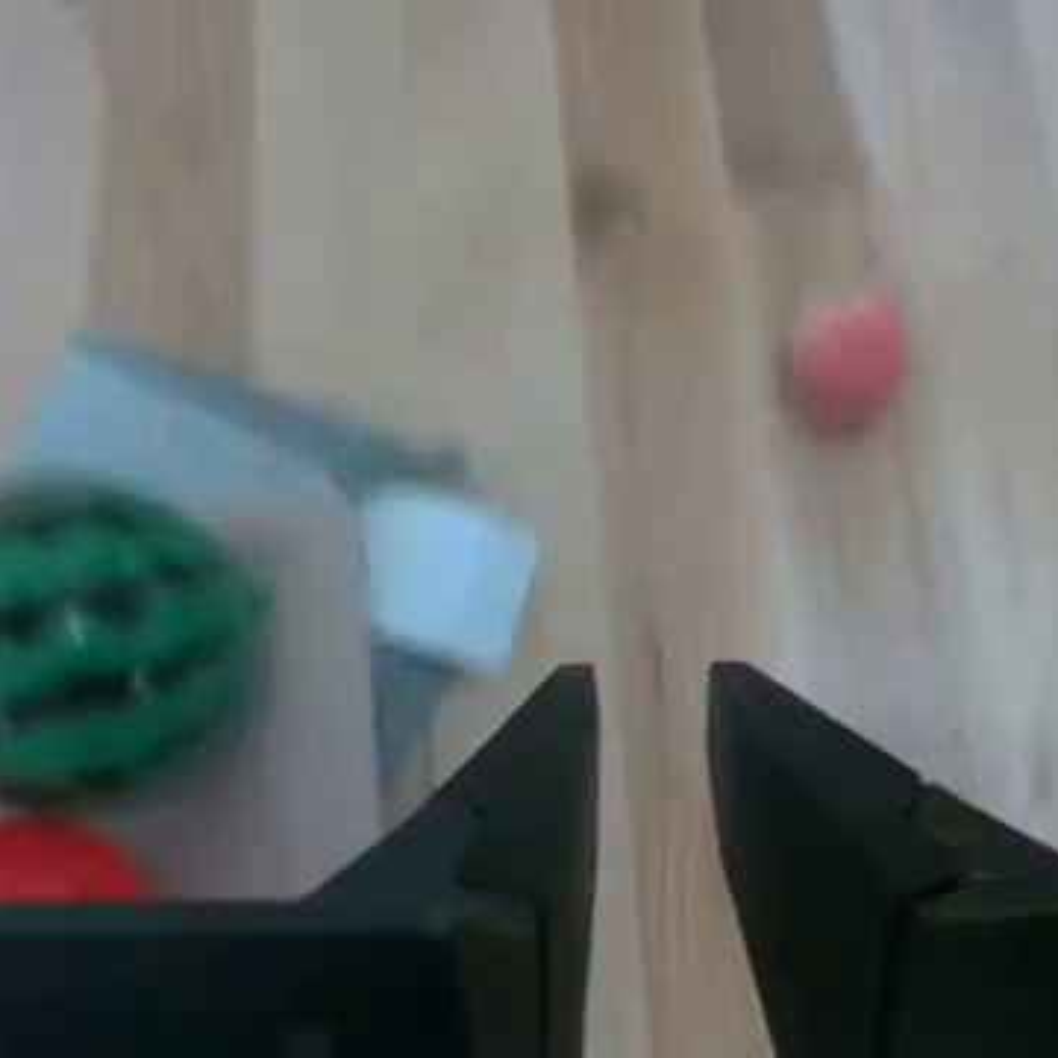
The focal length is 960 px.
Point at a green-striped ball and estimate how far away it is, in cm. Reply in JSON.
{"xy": [77, 606], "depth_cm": 15.3}
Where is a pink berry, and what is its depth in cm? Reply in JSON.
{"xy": [847, 339], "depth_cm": 22.0}
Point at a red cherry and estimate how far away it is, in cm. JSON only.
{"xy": [7, 862], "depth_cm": 15.3}
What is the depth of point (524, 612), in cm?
23.0
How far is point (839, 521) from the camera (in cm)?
23.3
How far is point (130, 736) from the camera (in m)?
0.156
